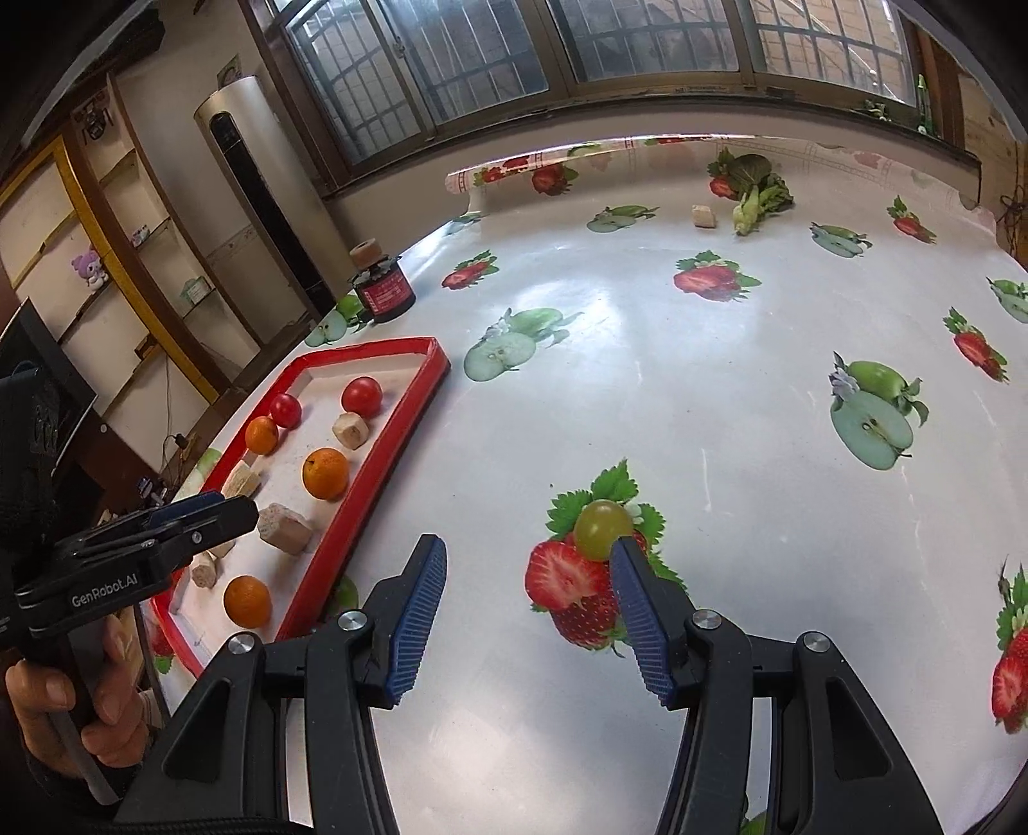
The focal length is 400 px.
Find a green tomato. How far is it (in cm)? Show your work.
Pixel: (604, 520)
Opposite edges: (579, 552), (621, 506)
Apparent size = √((621 - 579)² + (552 - 506)²) = 62 px
Real size ≈ 2.7 cm
Depth = focal length · real size / apparent size = 400 · 2.7 / 62 = 17.4 cm
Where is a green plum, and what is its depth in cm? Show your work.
Pixel: (494, 354)
Opposite edges: (464, 371), (530, 337)
Apparent size = √((530 - 464)² + (371 - 337)²) = 74 px
Real size ≈ 5.7 cm
Depth = focal length · real size / apparent size = 400 · 5.7 / 74 = 30.8 cm
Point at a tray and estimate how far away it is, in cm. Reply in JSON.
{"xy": [209, 627], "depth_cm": 21.0}
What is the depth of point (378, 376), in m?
0.329
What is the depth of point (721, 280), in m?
0.281
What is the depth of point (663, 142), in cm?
36.0
